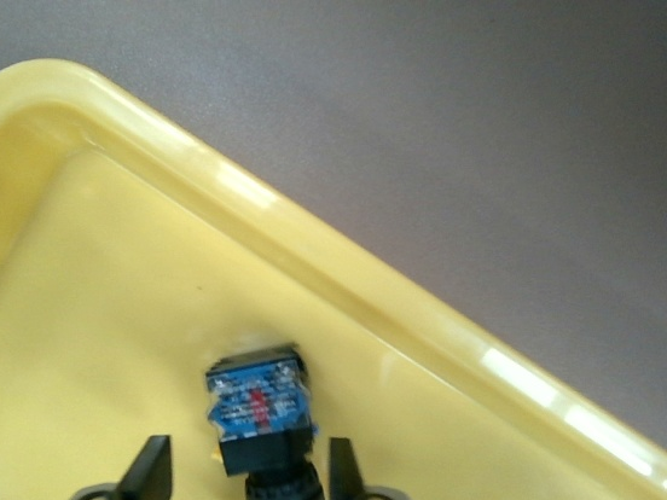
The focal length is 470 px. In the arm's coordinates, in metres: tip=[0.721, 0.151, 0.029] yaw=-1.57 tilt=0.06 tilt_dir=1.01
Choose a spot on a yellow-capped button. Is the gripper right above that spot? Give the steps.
Yellow-capped button: pixel (262, 424)
Going straight down, the gripper lands at: (252, 460)
Offset right in the image ≈ 0.003 m
Offset up in the image ≈ 0.014 m
Image right, in the arm's axes = (cos(yaw), sin(yaw)) = (cos(-1.57), sin(-1.57)) = (0.001, -1.000)
Image up, in the arm's axes = (-sin(yaw), cos(yaw)) = (1.000, 0.001)
Move = offset right × image right + offset up × image up = 0.003 × (0.001, -1.000) + 0.014 × (1.000, 0.001) = (0.014, -0.003) m
Target = tip + move = (0.721, 0.151) + (0.014, -0.003) = (0.735, 0.148) m
Length of the move = √(0.014² + (-0.003)²) = 0.014 m
Lined up (within 0.02 m)? 0.014 < 0.02, so yes
